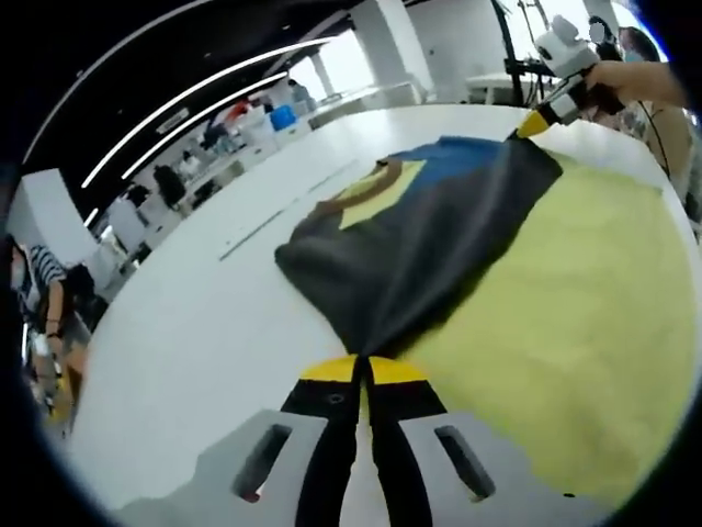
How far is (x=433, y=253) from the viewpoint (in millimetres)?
165

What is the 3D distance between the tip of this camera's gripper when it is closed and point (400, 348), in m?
0.028

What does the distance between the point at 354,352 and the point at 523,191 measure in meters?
0.209

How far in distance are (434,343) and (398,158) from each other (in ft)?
0.903

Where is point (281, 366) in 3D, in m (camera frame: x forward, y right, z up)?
(0.147, -0.057, -0.076)

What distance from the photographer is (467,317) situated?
0.131 meters

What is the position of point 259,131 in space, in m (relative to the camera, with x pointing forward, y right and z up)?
(1.842, -0.980, 1.238)

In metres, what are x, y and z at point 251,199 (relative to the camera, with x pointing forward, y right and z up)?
(0.445, -0.232, 0.128)

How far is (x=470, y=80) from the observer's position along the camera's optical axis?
1.468 metres

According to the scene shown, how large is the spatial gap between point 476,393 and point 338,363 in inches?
3.10

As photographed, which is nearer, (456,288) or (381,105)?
(456,288)

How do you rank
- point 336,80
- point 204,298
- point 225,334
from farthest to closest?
point 336,80 > point 204,298 > point 225,334

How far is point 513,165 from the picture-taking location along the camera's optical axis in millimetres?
198

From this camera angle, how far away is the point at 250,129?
1.790 meters

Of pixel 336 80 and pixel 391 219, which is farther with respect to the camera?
pixel 336 80

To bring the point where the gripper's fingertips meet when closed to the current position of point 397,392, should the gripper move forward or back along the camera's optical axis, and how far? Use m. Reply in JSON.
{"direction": "back", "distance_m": 0.048}

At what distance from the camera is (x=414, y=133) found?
41.5cm

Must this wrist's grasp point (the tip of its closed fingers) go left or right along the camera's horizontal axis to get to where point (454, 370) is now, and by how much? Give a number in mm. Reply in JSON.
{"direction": "right", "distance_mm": 56}

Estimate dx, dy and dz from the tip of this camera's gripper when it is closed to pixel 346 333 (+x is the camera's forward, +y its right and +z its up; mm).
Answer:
(20, -7, 3)

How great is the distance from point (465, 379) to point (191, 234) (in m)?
0.625

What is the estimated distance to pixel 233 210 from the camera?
44.7 centimetres

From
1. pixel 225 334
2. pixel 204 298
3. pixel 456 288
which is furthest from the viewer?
pixel 204 298

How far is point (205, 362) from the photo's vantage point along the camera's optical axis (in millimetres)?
166

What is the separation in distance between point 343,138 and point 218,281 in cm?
47.4

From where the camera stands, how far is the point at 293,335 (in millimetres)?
164

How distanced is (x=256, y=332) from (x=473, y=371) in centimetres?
16.8

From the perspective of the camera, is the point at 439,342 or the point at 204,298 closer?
the point at 439,342
